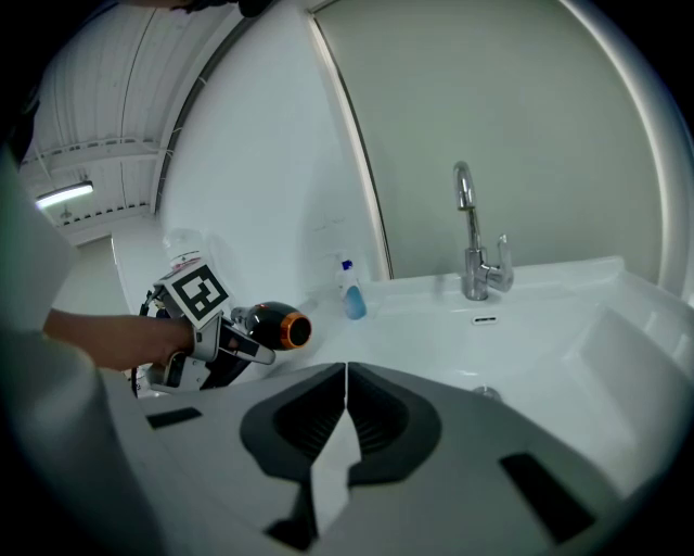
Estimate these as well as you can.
Q1. Need the closer of the spot at (330, 267) and the spot at (460, 181) to the camera.
A1. Looking at the spot at (330, 267) and the spot at (460, 181), the camera sits closer to the spot at (460, 181).

Q2. At what distance from the camera does the spot at (341, 140) appear (centimeters)?
A2. The z-distance from the camera to the spot at (341, 140) is 39.2 centimeters.

Q3. which one is more distant the spot at (216, 325) or the spot at (334, 297)
A3. Between the spot at (216, 325) and the spot at (334, 297), the object deeper in the scene is the spot at (334, 297).

Q4. The spot at (420, 266) — depth (centimeters)?
A4. From where the picture was taken, the spot at (420, 266) is about 53.8 centimeters away.

Q5. The spot at (427, 210): less than 20 centimeters from camera?
A5. no

